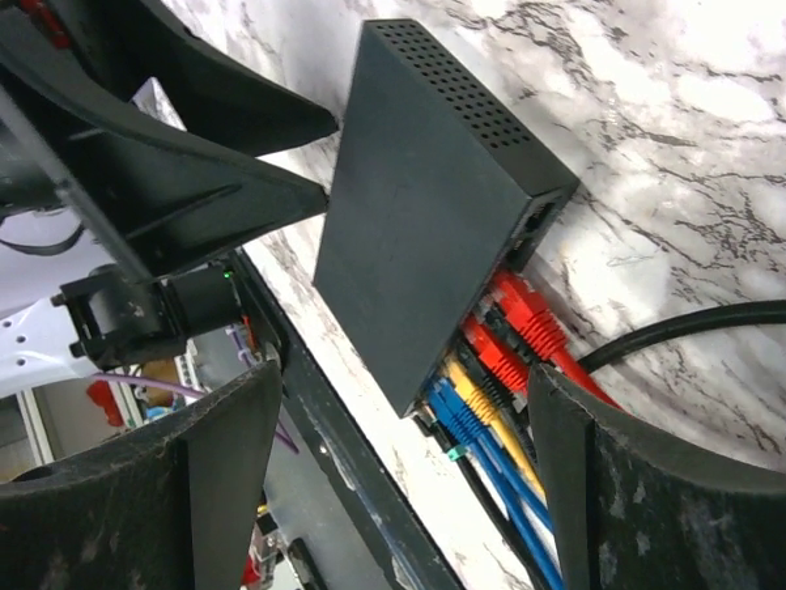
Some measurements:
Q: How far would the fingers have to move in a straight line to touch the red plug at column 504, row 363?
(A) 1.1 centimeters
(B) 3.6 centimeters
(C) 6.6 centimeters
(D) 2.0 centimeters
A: C
